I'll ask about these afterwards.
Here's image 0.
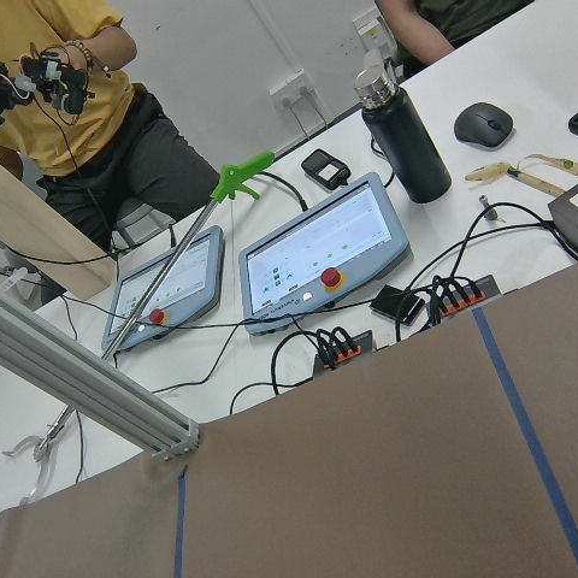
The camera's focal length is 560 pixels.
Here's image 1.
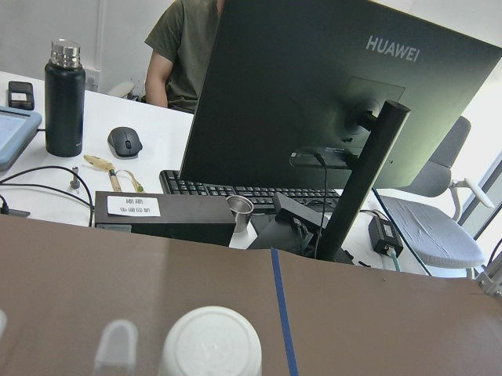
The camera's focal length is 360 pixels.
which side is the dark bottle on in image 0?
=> right
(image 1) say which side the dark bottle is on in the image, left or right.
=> left
